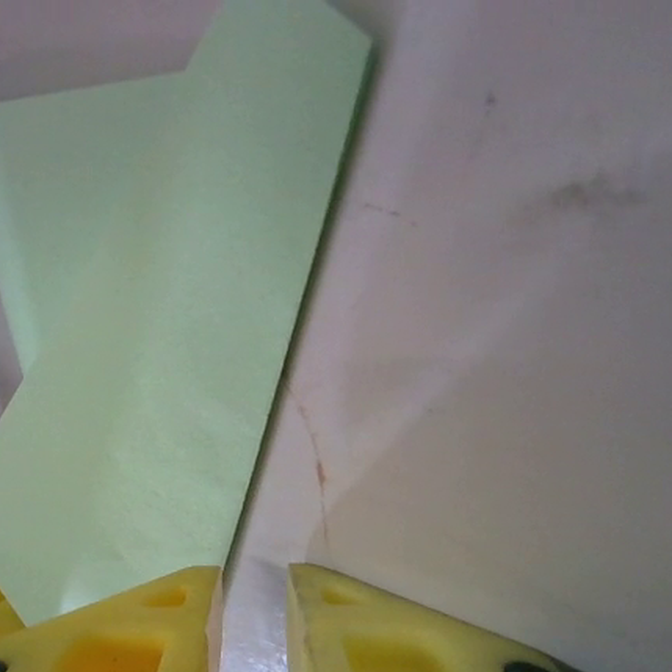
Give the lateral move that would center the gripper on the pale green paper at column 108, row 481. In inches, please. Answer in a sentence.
The off-center distance of the pale green paper at column 108, row 481 from the gripper centerline is 1.0 in to the left.
